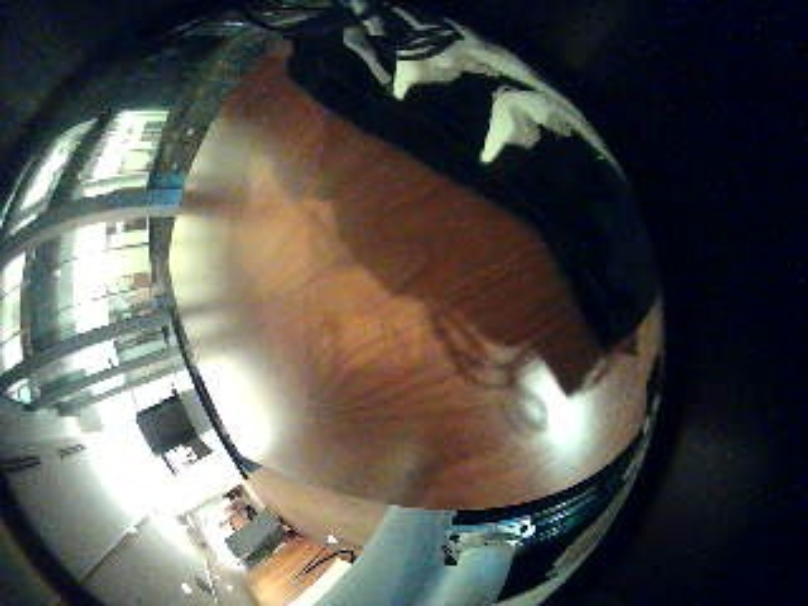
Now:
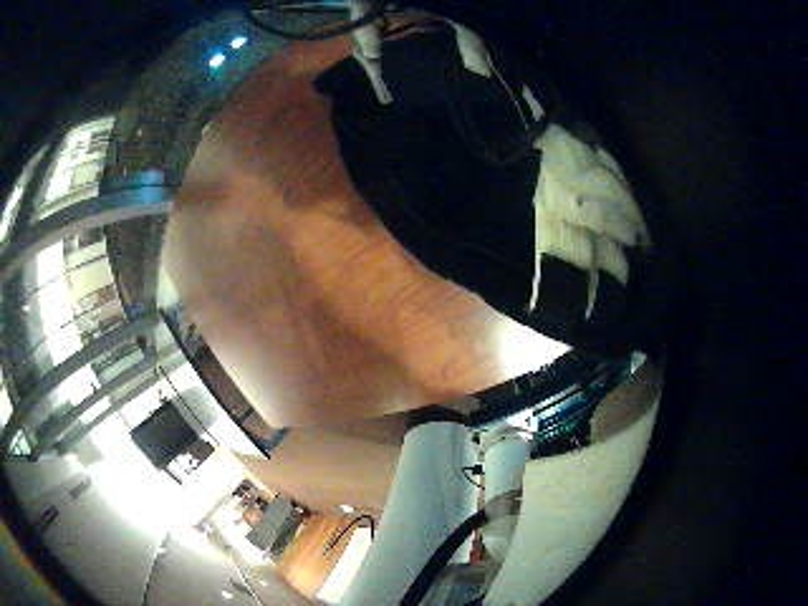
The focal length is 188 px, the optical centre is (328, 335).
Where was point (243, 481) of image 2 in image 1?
[237, 485]
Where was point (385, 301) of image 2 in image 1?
[333, 363]
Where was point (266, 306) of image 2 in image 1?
[227, 335]
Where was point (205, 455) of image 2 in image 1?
[204, 453]
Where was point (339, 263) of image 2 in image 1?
[282, 299]
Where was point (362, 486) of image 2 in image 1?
[351, 522]
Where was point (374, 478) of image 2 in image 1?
[365, 518]
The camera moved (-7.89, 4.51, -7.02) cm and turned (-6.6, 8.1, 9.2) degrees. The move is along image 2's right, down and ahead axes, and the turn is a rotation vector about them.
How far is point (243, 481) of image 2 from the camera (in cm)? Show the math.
Match in image 1: (237, 485)
Lens distortion: too large to triangulate
Depth by eye ≈ 535.3 cm
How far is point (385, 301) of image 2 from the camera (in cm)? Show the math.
Match in image 1: (333, 363)
Lens distortion: small
Corrected for the turn = (333, 363) rotated by (6.6, -8.1, -9.2) degrees = (309, 342)
Disparity in x = 309 - 385 = -76 px
Pixels from centre = 309 - 328 = -19 px
Depth = (focal length × move right - pixels from centre × move ahead) / disparity = (188 × (-7.89) - (-19) × (-7.02)) / (-76) = (-1483.32 - 133.38) / (-76) = -1616.7 / (-76) = 21.3 cm
